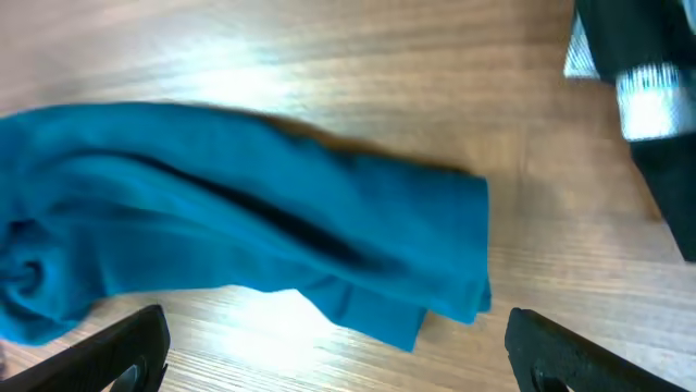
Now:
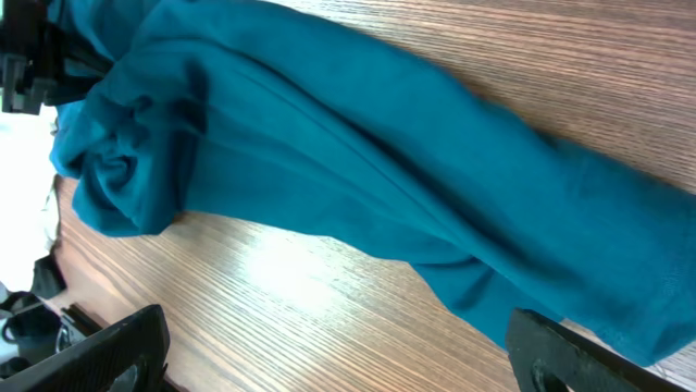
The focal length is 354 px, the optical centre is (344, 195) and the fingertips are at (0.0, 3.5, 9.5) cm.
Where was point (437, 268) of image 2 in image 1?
[315, 287]
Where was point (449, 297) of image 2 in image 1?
[329, 310]
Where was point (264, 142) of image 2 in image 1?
[151, 213]
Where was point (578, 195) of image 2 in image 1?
[381, 195]
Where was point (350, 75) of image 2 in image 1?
[201, 144]
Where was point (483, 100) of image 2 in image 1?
[298, 138]
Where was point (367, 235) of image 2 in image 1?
[256, 275]
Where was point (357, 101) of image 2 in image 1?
[211, 163]
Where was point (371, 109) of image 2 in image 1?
[223, 166]
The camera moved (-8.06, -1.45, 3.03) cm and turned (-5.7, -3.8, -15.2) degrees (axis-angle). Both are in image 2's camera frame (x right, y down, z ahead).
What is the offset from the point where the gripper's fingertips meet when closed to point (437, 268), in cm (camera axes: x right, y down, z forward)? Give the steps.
Same point in image 1: (315, 287)
Lens distortion: small
Without the rotation = (315, 287) rotated by (5.7, 3.8, 15.2) degrees = (321, 243)
Parallax in x = 321 - 437 = -116 px
Pixels from centre = 321 - 344 = -23 px
Depth = (focal length · move right - pixels from centre · move ahead) / parallax = (354 · (-8.06) - (-23) · 3.03) / (-116) = (-2853.24 - (-69.69)) / (-116) = -2783.55 / (-116) = 24.0 cm
Right of the camera = (x - centre x) · depth / focal length = (437 - 344) · 24.0 / 354 = 6.3 cm
Down from the camera = (y - centre y) · depth / focal length = (268 - 195) · 24.0 / 354 = 4.9 cm
From the fingertips = (right, down, depth) - fingertips = (6.3, 4.9, 24.0) - (0.0, 3.5, 9.5) = (6.3, 1.4, 14.5) cm
Is that point where the fingertips would close? no
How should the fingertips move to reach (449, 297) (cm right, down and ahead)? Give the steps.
Same point in image 1: (329, 310)
Lens distortion: small
Without the rotation = (329, 310) rotated by (5.7, 3.8, 15.2) degrees = (328, 268)
Parallax in x = 328 - 449 = -121 px
Pixels from centre = 328 - 344 = -16 px
Depth = (focal length · move right - pixels from centre · move ahead) / parallax = (354 · (-8.06) - (-16) · 3.03) / (-121) = (-2853.24 - (-48.48)) / (-121) = -2804.76 / (-121) = 23.2 cm
Right of the camera = (x - centre x) · depth / focal length = (449 - 344) · 23.2 / 354 = 6.9 cm
Down from the camera = (y - centre y) · depth / focal length = (297 - 195) · 23.2 / 354 = 6.7 cm
From the fingertips = (right, down, depth) - fingertips = (6.9, 6.7, 23.2) - (0.0, 3.5, 9.5) = (6.9, 3.2, 13.7) cm
Is that point where the fingertips would close? no
